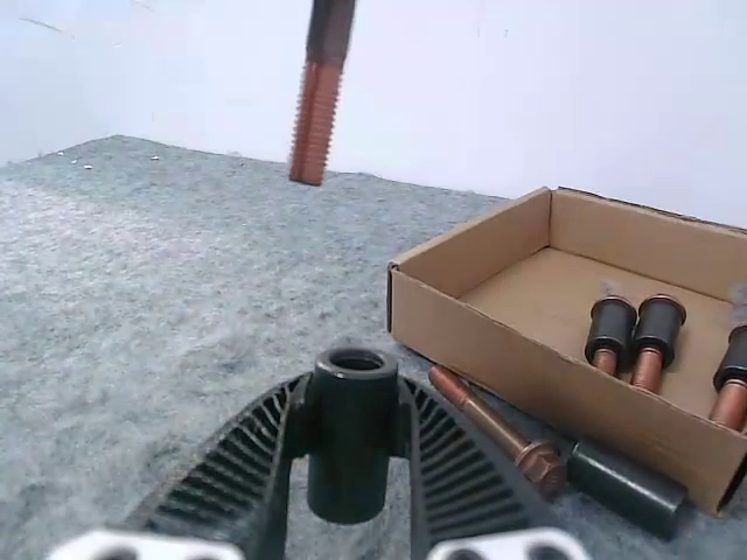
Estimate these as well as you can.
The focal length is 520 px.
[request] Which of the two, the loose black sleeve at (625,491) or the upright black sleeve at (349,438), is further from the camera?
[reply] the loose black sleeve
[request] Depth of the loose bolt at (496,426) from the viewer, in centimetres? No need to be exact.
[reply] 20 centimetres
